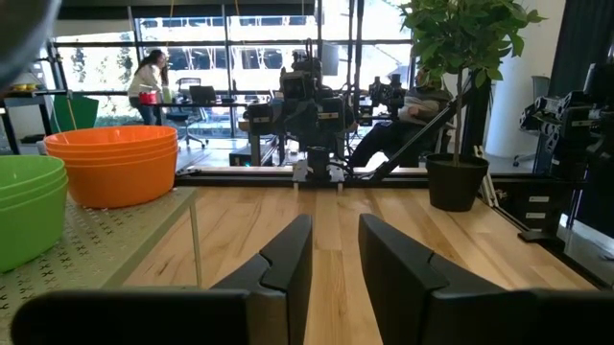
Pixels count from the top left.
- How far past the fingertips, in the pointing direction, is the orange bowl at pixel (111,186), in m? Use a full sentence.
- In the pointing direction, the distance still to close between the jaws and the orange bowl at pixel (111,186) is 0.169 meters.
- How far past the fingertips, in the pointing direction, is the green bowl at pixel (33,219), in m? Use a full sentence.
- In the pointing direction, the distance still to close between the jaws and the green bowl at pixel (33,219) is 0.085 meters.
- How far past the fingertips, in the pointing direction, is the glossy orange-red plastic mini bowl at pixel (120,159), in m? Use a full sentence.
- In the pointing direction, the distance still to close between the jaws and the glossy orange-red plastic mini bowl at pixel (120,159) is 0.170 meters.
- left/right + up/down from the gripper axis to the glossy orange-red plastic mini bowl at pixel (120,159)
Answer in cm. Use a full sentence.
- The alignment correction needed for the glossy orange-red plastic mini bowl at pixel (120,159) in the tool frame is 18.1 centimeters left and 2.6 centimeters down.
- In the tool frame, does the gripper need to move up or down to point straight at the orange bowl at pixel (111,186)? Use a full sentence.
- In gripper coordinates, pointing straight at the orange bowl at pixel (111,186) requires the gripper to move down.
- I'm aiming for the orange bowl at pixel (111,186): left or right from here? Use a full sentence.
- The orange bowl at pixel (111,186) lies to the gripper's left.
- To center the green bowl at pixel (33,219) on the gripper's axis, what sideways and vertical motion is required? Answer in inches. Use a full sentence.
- The in-plane displacement from the gripper axis to the green bowl at pixel (33,219) amounts to 7.6 inches left and 1.7 inches down.
